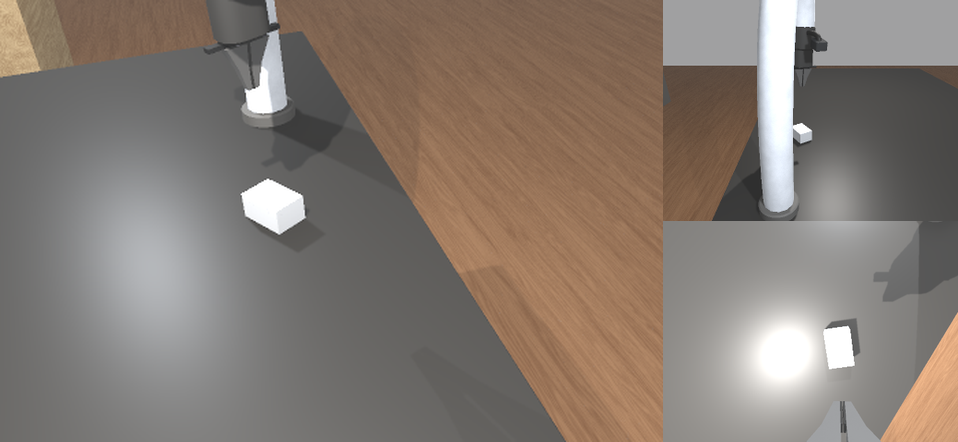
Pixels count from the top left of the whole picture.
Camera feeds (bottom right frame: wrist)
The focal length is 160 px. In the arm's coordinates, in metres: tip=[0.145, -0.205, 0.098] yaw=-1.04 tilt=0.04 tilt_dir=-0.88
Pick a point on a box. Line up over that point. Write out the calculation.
Box: pixel (839, 347)
Spot straight below the gripper: (836, 349)
Offset right in the image ≈ 0.004 m
Offset up in the image ≈ 0.005 m
Image right, in the arm's axes = (cos(yaw), sin(yaw)) = (cos(-1.04), sin(-1.04)) = (0.506, -0.862)
Image up, in the arm's axes = (-sin(yaw), cos(yaw)) = (0.862, 0.506)
Move = offset right × image right + offset up × image up = 0.004 × (0.506, -0.862) + 0.005 × (0.862, 0.506) = (0.006, -0.001) m
New position = tip + move = (0.145, -0.205) + (0.006, -0.001) = (0.151, -0.206) m
Distance to move = √(0.006² + (-0.001)²) = 0.006 m
Already lined up (within 0.02 m)? 0.006 < 0.02, so yes
